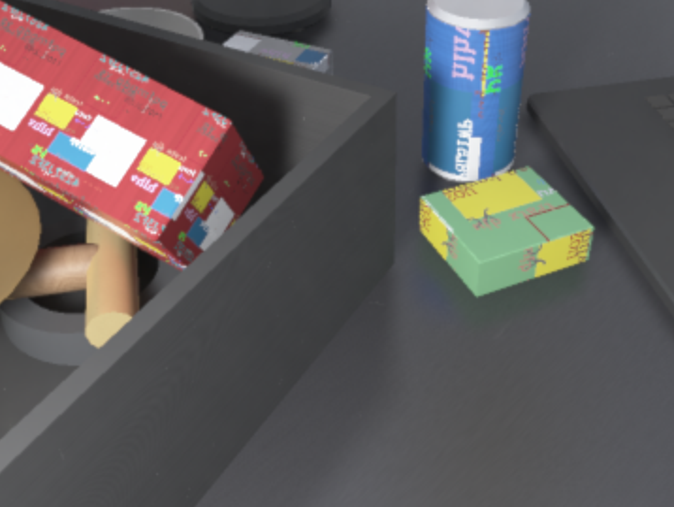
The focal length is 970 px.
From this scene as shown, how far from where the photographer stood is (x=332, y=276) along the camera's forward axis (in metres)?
0.523

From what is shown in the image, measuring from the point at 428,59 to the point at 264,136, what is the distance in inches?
4.96

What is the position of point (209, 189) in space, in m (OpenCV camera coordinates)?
(-0.061, -0.031, 0.476)

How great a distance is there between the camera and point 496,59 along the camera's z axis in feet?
1.978

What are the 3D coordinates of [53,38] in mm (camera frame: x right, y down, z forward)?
(-138, -105, 487)

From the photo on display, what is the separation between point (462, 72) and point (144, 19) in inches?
12.63

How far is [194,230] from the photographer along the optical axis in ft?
1.589

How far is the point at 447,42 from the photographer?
1.980 feet

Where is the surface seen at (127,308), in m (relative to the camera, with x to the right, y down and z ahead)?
(-0.106, 0.028, 0.500)

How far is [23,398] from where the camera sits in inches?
20.39

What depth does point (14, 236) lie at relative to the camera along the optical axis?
51.9 centimetres

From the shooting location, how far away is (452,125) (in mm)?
636

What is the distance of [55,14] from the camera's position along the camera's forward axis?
615 mm

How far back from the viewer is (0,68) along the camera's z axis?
486 millimetres
